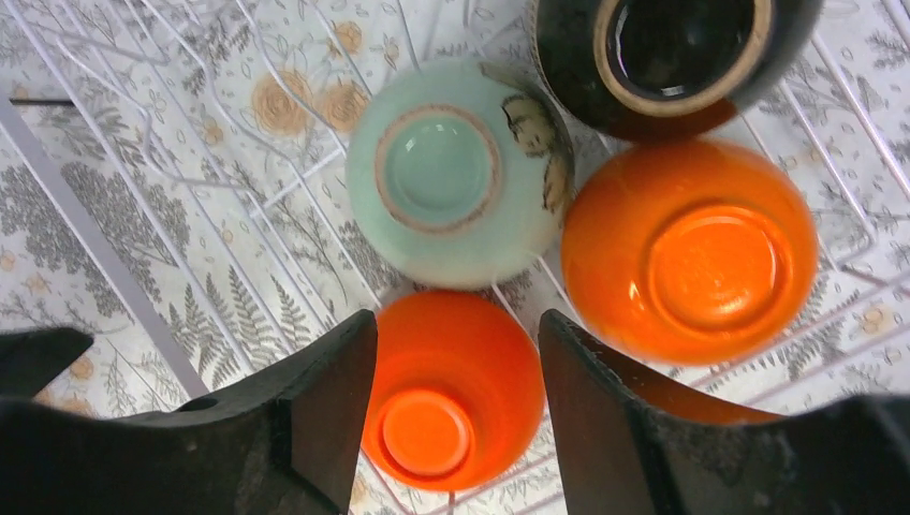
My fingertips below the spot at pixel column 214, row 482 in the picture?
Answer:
No.
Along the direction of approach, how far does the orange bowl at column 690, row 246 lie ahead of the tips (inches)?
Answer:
I'd say 1.6 in.
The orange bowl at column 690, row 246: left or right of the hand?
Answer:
Should be right.
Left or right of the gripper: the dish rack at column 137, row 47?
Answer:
Hmm, left.
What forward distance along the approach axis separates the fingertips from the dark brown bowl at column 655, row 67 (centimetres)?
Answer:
Roughly 6.8 cm ahead of the tips.
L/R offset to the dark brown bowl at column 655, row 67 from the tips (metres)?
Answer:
Around 0.066 m right.
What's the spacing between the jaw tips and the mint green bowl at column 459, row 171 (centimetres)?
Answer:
That's about 6.6 cm.
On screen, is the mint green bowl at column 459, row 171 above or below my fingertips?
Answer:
In the photo, the mint green bowl at column 459, row 171 is above the fingertips.
